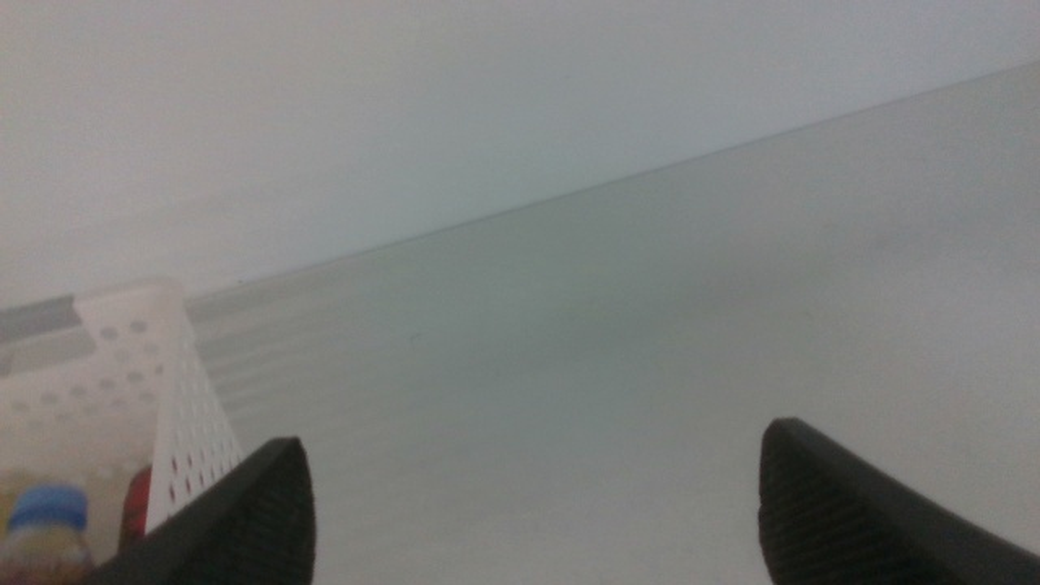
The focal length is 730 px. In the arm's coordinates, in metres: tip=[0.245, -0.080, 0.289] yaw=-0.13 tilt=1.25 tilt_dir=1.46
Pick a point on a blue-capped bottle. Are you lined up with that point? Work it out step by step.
Blue-capped bottle: at (46, 519)
Where the gripper would land, going straight down: below the image
Error right in the image ≈ -0.238 m
Error up in the image ≈ 0.127 m
Image right, in the arm's axes = (cos(yaw), sin(yaw)) = (cos(-0.13), sin(-0.13)) = (0.992, -0.130)
Image up, in the arm's axes = (-sin(yaw), cos(yaw)) = (0.130, 0.992)
Move = error right × image right + error up × image up = -0.238 × (0.992, -0.130) + 0.127 × (0.130, 0.992) = (-0.220, 0.157) m
Goal = tip + move = (0.245, -0.080) + (-0.220, 0.157) = (0.025, 0.077) m
Distance to move = √((-0.220)² + 0.157²) = 0.270 m
Lined up (within 0.02 m)? 0.270 ≥ 0.02, so no
